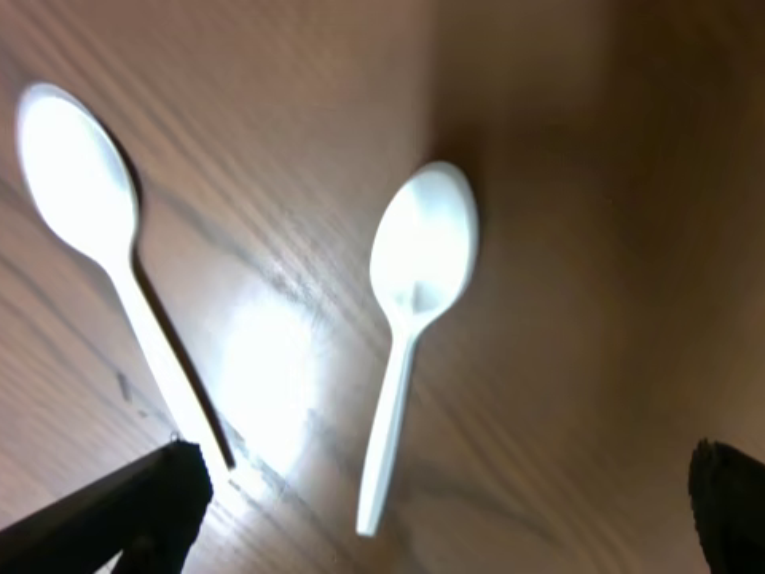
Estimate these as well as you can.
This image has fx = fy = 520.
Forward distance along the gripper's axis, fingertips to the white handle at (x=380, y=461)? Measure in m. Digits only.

0.098

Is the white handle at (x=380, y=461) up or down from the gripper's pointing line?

down

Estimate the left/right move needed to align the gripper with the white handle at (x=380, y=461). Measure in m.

left 0.026

